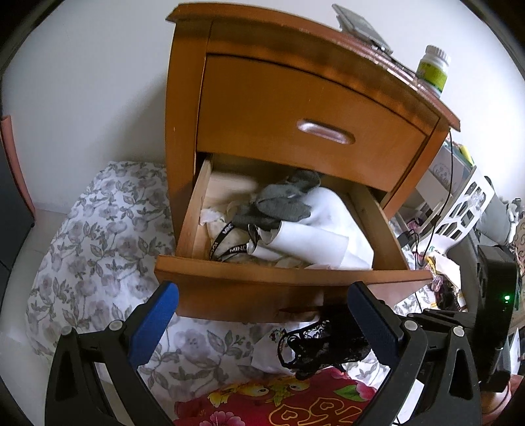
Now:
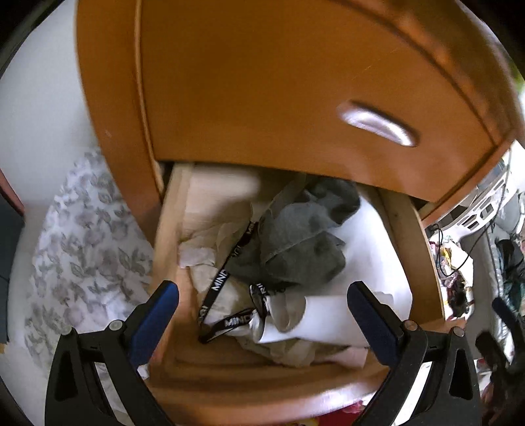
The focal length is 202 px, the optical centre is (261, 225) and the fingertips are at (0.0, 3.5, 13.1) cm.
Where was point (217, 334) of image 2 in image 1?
[223, 258]
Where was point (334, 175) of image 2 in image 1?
[302, 167]
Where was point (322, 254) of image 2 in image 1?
[292, 203]
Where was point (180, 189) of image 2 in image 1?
[205, 177]
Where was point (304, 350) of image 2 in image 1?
[284, 266]
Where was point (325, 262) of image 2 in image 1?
[294, 206]
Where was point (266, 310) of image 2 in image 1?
[258, 235]
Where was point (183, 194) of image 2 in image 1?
[206, 181]
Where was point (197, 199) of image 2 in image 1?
[214, 190]
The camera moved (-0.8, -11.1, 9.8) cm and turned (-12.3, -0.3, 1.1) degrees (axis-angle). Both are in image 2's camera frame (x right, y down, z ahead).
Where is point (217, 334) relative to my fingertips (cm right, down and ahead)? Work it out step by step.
Same point in image 1: (223, 258)
Lens distortion: too large to triangulate
Estimated depth ≈ 16.4 cm
Right of the camera ≈ -4.1 cm
Down from the camera ≈ 10.1 cm
Offset = (right, down, depth) - fingertips = (-4.1, 10.1, 16.4) - (0.0, 3.5, 13.1) = (-4.1, 6.6, 3.3) cm
Between the fingers? no
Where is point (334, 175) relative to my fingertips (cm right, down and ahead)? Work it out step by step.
Same point in image 1: (302, 167)
Lens distortion: small
With the camera's turn undone = (302, 167) rotated by (12.3, 0.3, -1.1) degrees = (305, 115)
Disparity in y = 115 - 175 = -60 px
Pixels from centre = 115 - 225 = -110 px
Depth = (focal length × move down - pixels from centre × move ahead) / disparity = (202 × (-11.1) - (-110) × 9.8) / (-60) = (-2242.2 - (-1078)) / (-60) = -1164.2 / (-60) = 19.4 cm
Right of the camera ≈ 7.5 cm
Down from the camera ≈ -5.1 cm
Offset = (right, down, depth) - fingertips = (7.5, -5.1, 19.4) - (0.0, 3.5, 13.1) = (7.5, -8.6, 6.3) cm
Between the fingers? no
